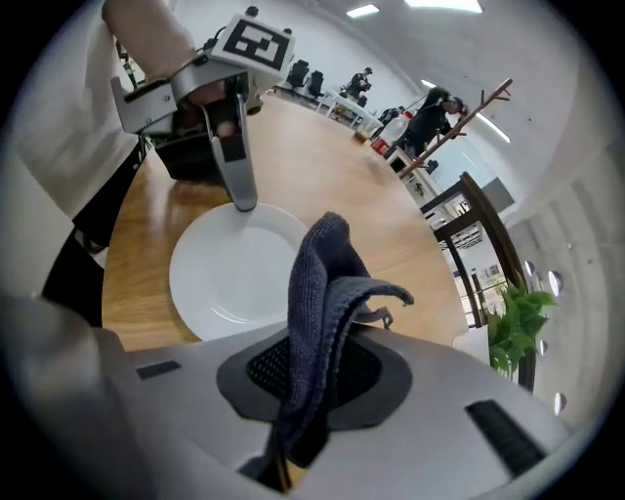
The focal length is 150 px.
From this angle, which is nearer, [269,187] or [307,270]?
[307,270]

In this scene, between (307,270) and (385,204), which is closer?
(307,270)

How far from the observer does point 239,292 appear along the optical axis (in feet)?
0.411

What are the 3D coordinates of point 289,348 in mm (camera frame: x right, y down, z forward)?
(-15, 58, 76)

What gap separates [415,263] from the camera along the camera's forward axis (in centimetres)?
30.0

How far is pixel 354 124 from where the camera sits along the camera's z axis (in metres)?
3.702

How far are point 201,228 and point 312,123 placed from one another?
0.497 meters

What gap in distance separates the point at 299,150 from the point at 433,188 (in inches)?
59.30

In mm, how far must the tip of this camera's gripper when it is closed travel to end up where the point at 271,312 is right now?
44

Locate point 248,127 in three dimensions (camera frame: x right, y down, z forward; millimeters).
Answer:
(-143, -259, 246)

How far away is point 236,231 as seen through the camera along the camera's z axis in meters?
0.143

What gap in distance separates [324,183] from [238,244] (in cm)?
19.7

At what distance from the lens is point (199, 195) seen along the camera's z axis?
5.54 inches

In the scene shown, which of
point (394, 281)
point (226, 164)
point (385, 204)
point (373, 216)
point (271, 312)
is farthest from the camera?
point (385, 204)

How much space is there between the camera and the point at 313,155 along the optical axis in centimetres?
29.8

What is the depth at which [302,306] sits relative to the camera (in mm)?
78

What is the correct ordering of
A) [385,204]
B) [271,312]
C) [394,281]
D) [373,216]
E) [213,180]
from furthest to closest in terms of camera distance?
[385,204] > [373,216] > [394,281] > [213,180] > [271,312]

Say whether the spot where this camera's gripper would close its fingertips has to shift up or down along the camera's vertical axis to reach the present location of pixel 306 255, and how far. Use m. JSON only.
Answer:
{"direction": "up", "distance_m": 0.049}

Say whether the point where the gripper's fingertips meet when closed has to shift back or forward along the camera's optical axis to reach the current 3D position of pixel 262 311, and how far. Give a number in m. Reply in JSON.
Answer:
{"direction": "forward", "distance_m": 0.022}

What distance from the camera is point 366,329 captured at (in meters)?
0.083

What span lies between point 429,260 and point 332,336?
40.9 cm

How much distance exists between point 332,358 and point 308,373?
0.016 metres

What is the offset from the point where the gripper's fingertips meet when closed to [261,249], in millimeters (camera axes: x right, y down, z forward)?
(-51, -53, 44)

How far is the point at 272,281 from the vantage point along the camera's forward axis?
144mm

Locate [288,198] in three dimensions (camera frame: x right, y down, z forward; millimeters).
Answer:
(-39, -73, 204)

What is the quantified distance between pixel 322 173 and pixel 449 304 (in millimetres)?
477

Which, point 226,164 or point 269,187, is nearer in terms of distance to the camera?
point 226,164
